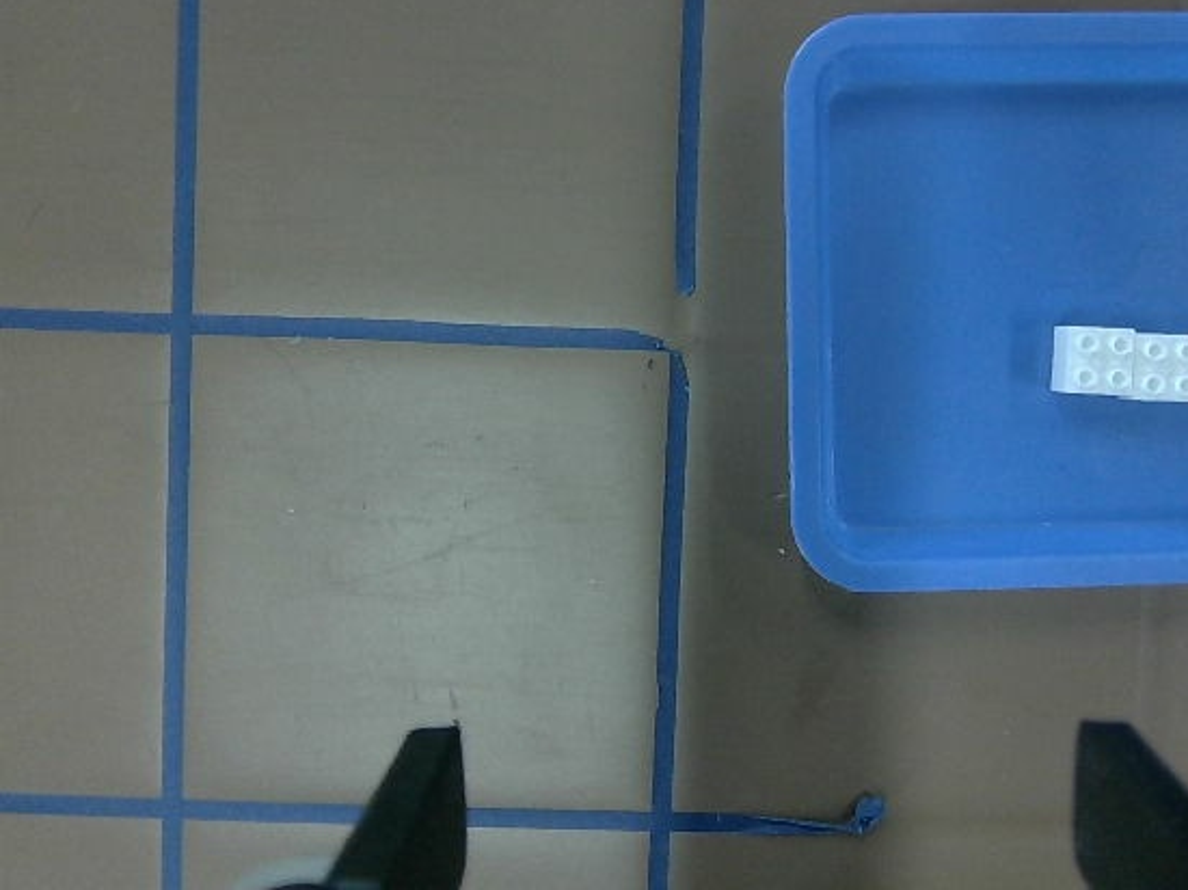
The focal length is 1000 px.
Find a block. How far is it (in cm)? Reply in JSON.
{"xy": [1091, 359], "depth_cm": 47.6}
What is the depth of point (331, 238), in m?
0.484
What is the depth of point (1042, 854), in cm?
50.6
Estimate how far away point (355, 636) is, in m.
0.492
